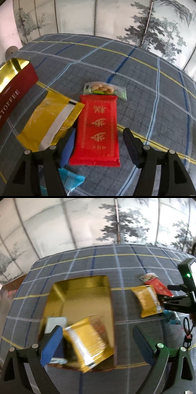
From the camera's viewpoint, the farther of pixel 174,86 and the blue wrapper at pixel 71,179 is pixel 174,86.
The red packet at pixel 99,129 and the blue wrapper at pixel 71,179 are 7.5 centimetres apart.
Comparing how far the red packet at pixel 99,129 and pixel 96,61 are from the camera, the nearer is the red packet at pixel 99,129.
